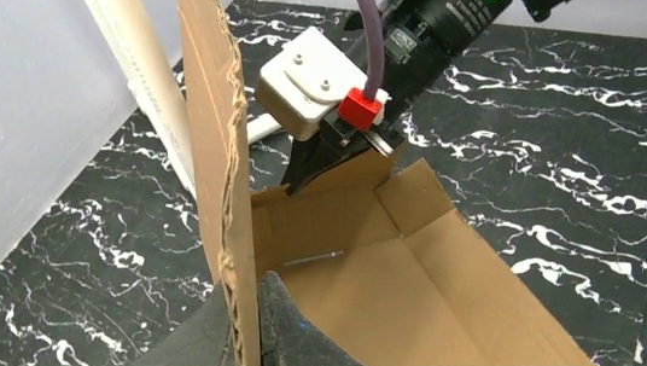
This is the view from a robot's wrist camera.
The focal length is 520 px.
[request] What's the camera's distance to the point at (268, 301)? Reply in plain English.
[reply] Approximately 11.1 cm.
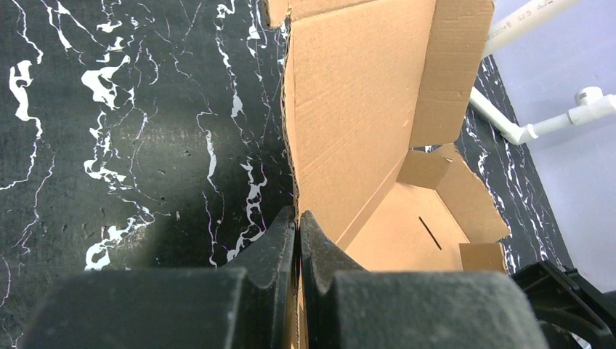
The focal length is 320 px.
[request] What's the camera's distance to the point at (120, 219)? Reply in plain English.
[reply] Approximately 25.0 cm.
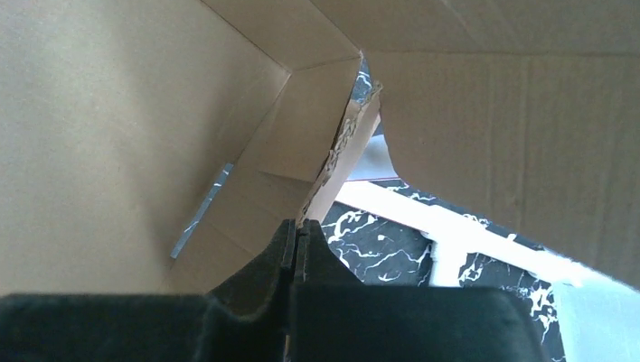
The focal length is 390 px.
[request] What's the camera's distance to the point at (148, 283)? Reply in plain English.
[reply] Approximately 22.6 cm.
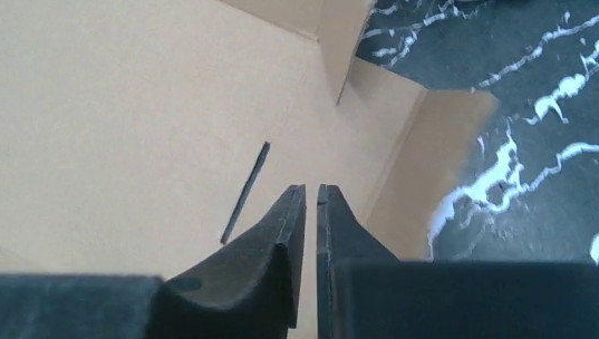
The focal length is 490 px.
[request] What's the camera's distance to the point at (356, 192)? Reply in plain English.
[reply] Approximately 24.8 cm.
